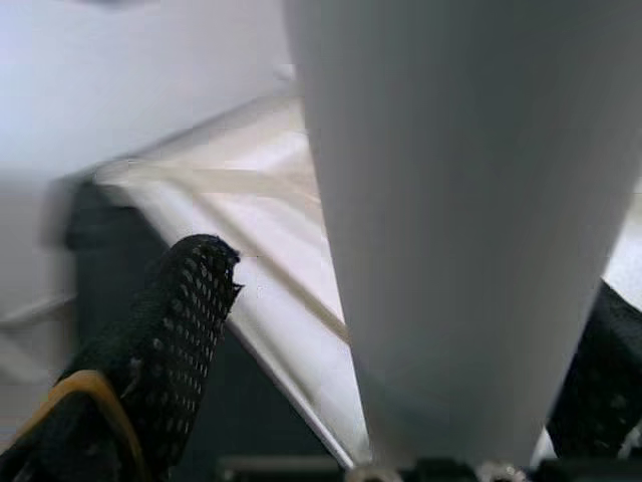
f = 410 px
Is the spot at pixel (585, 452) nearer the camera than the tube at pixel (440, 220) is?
no

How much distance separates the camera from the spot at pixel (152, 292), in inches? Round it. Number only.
3

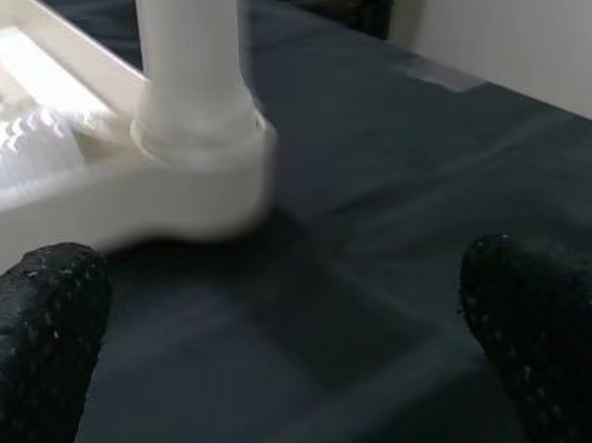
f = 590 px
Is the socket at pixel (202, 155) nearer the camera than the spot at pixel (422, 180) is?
yes

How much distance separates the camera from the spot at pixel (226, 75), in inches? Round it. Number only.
10

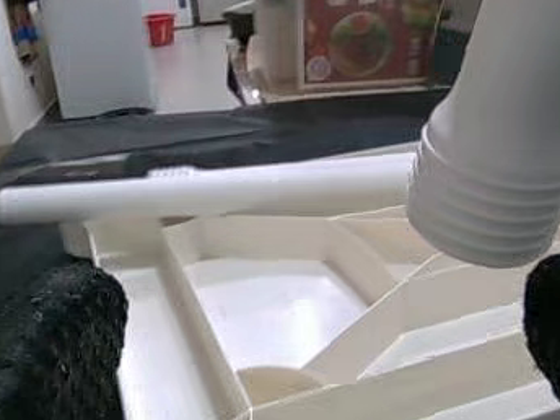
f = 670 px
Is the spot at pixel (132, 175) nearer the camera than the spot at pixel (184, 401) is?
no

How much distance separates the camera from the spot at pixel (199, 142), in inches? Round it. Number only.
28

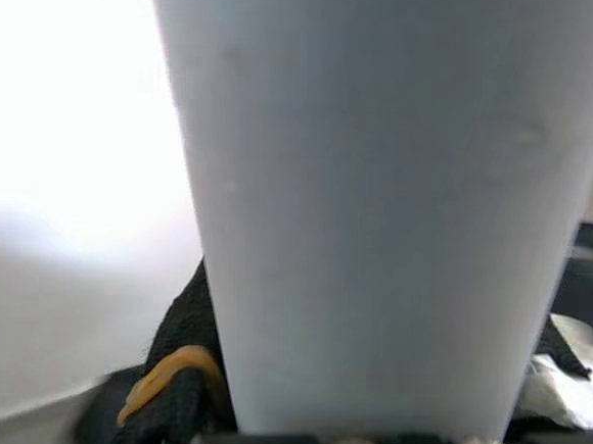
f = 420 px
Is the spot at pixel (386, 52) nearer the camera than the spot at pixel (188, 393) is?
yes

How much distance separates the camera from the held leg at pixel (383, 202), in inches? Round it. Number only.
2

